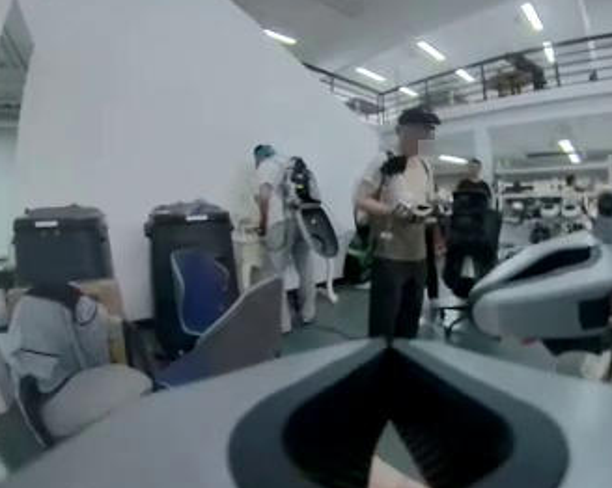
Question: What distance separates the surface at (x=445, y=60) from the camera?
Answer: about 6.74 m

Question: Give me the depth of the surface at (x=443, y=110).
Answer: about 4.55 m

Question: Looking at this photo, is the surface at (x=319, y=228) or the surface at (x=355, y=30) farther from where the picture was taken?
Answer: the surface at (x=355, y=30)

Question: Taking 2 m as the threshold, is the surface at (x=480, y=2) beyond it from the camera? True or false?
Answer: true

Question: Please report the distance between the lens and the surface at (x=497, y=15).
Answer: about 4.32 m

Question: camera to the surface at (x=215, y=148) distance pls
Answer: about 2.59 m

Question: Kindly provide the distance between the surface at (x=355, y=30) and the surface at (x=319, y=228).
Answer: about 6.78 m

